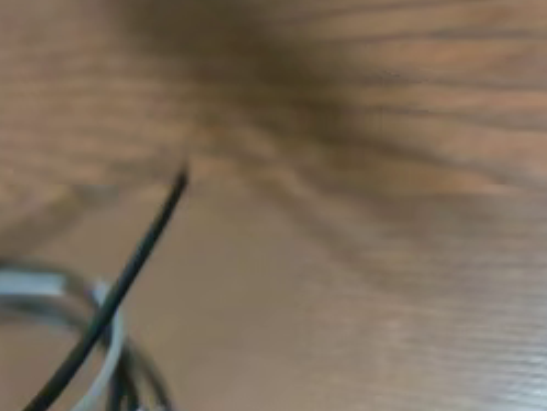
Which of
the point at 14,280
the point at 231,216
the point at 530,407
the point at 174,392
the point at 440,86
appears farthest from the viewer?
the point at 14,280

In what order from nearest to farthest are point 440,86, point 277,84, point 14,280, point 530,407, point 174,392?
point 530,407, point 440,86, point 277,84, point 174,392, point 14,280

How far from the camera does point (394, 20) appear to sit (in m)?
0.277

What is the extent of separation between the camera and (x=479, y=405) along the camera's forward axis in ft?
0.843

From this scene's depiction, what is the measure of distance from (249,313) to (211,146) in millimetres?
82

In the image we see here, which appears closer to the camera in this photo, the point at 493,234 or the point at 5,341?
the point at 493,234

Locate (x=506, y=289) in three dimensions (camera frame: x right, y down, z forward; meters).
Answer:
(0.084, 0.030, 0.247)

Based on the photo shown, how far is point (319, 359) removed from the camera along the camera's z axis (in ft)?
1.030

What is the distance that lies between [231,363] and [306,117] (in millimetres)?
127

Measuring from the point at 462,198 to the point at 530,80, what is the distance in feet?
0.165

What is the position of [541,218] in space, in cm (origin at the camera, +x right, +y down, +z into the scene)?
(9.3, 0.4, 23.6)

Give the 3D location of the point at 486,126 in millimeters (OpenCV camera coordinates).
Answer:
(77, -29, 250)

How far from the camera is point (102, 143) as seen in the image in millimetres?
420

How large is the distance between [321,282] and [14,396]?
28.5 centimetres

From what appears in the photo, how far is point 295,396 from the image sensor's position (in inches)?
12.83

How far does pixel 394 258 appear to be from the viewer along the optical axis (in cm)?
28.3

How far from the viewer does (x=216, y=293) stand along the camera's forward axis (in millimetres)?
360

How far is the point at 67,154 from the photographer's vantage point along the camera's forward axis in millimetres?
445

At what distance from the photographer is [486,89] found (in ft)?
0.819

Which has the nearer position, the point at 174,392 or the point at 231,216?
the point at 231,216

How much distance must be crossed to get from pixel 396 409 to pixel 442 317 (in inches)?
1.83

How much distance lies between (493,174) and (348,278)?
8.1 centimetres

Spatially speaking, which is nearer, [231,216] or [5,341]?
[231,216]
